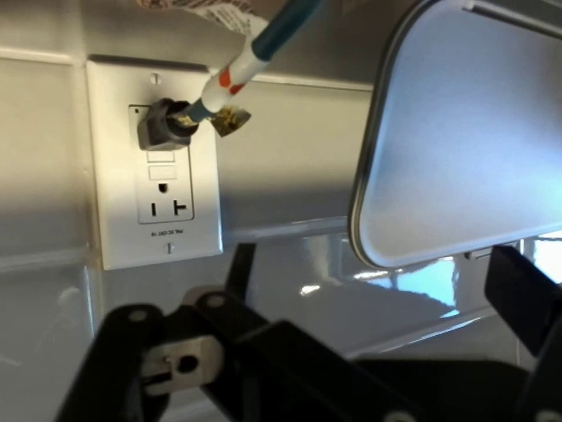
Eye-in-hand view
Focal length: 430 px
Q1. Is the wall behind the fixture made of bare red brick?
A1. No, the wall has a smooth, shiny greyish surface.

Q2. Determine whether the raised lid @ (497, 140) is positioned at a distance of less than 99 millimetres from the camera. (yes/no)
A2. no

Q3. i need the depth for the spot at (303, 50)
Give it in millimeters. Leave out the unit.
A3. 297

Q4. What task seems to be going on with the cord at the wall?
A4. Plugging in or unplugging a cord

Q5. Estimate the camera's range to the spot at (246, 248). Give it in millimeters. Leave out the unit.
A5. 149

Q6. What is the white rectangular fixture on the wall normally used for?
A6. Supplying electrical power

